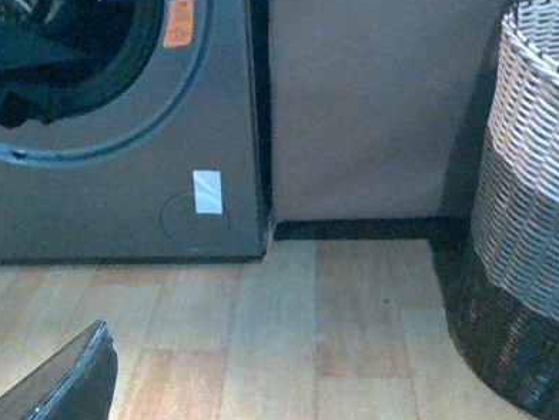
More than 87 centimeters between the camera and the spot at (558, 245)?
nope
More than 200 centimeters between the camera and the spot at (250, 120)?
nope
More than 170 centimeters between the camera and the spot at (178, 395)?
nope
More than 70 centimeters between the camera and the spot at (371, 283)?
yep
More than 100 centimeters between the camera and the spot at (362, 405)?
nope
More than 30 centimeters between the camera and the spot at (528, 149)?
yep
